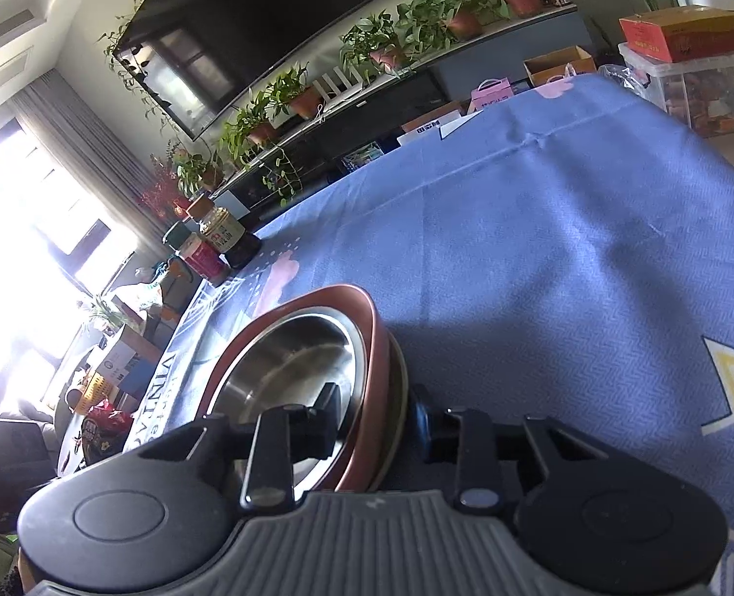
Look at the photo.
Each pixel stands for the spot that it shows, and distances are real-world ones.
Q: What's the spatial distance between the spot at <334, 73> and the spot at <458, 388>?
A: 1.610 meters.
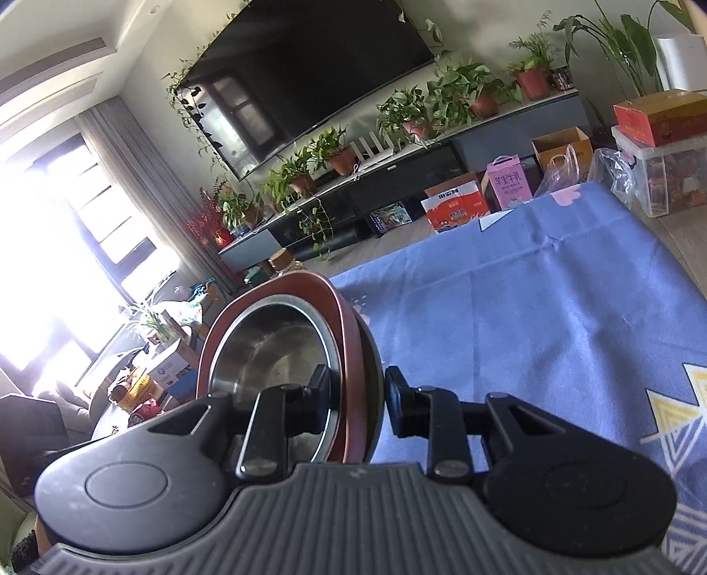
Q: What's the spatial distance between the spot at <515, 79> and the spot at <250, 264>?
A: 1.990 meters.
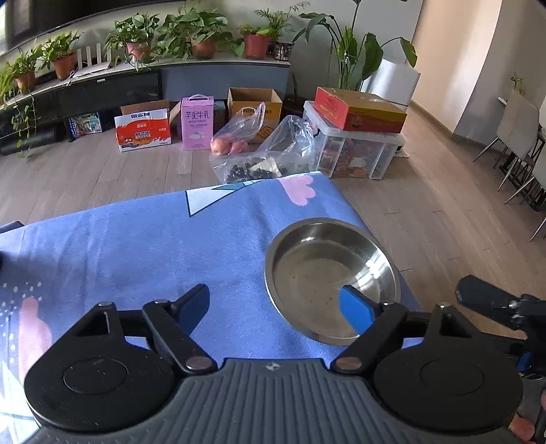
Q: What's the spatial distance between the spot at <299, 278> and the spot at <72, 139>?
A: 1.534 meters.
